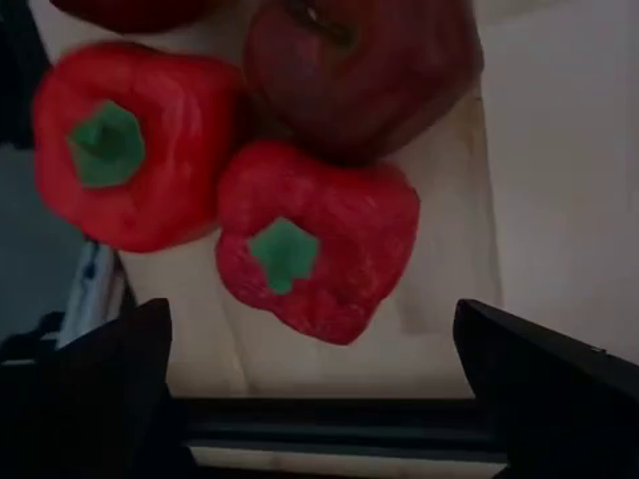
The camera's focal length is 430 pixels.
For the arm to point straight at the maroon fruit at <360, 67>, its up/down shift in the gripper's own frame is 5.9 cm up.
The maroon fruit at <360, 67> lies at roughly 10.4 cm from the camera.
With respect to the gripper tips, the lateral displacement of the maroon fruit at <360, 67> is 1.0 cm right.
